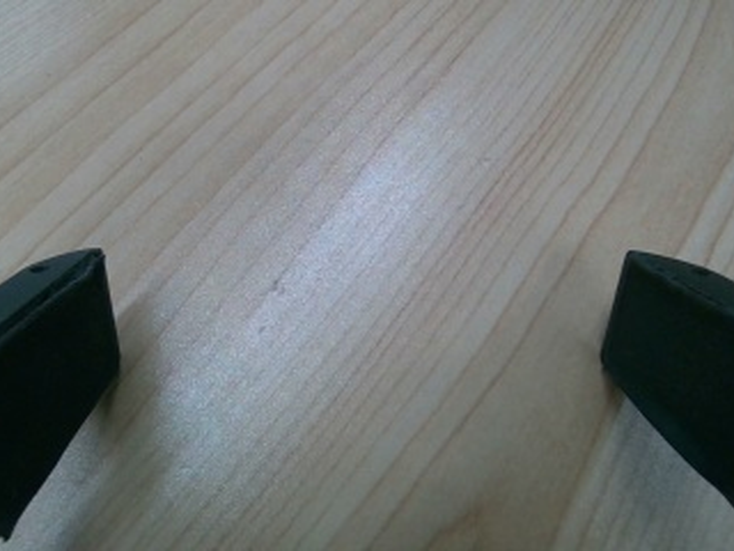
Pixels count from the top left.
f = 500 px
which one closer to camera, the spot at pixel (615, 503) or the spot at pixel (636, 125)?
the spot at pixel (615, 503)
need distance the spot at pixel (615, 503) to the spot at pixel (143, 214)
10.9 cm
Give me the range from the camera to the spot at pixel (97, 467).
8.5 cm
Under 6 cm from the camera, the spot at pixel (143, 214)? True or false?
false
